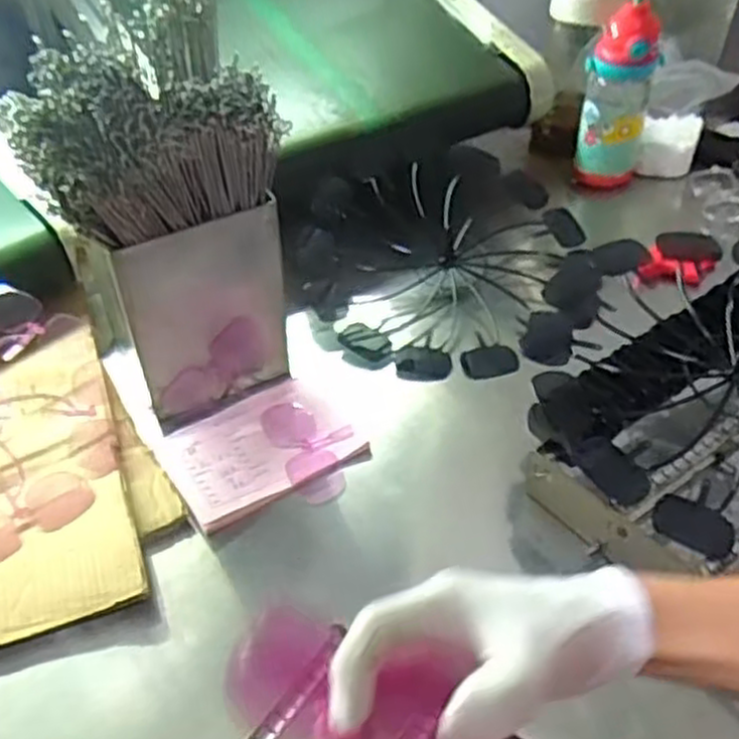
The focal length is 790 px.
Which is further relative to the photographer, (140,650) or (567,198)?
(567,198)

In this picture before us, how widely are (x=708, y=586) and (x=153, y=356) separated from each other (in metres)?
0.52

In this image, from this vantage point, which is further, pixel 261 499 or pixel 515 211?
pixel 515 211

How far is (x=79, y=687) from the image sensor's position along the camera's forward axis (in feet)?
1.85

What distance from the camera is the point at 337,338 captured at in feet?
2.82

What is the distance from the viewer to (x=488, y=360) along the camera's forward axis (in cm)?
82.5

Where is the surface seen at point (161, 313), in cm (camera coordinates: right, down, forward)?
(-18.8, -5.0, 70.7)

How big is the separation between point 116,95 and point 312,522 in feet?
1.21

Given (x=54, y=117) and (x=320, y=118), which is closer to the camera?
(x=54, y=117)

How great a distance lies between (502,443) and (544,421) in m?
0.09

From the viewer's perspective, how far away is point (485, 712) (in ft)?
1.02

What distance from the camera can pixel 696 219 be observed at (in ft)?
3.46

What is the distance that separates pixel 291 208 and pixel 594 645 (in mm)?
642

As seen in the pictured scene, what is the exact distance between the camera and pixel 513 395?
777 mm

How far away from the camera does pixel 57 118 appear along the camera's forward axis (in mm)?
560

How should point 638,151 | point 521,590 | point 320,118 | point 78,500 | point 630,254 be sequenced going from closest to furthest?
point 521,590, point 78,500, point 630,254, point 320,118, point 638,151

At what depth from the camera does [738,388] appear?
0.66 metres

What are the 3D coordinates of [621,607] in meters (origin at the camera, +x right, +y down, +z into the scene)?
(0.118, 0.112, 0.368)

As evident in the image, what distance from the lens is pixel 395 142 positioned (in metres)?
0.98

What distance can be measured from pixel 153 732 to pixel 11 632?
0.452 ft

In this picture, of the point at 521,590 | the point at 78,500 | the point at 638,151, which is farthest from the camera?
the point at 638,151

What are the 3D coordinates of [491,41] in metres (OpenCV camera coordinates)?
(0.156, -0.422, 1.083)

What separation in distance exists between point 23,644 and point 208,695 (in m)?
0.15
